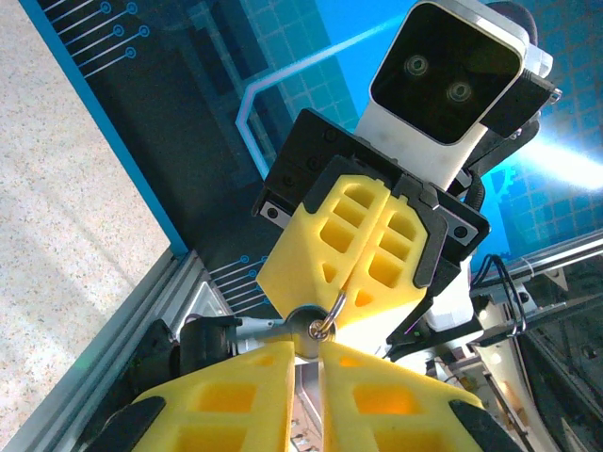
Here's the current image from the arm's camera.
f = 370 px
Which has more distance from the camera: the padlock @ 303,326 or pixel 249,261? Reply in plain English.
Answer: In terms of distance to the camera, between pixel 249,261 and the padlock @ 303,326 the larger belongs to pixel 249,261.
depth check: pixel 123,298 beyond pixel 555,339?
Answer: no
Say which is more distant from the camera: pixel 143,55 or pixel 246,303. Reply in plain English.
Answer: Of pixel 143,55 and pixel 246,303, the more distant from the viewpoint is pixel 246,303.
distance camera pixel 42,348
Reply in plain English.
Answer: The range from the camera to pixel 42,348 is 368 mm.
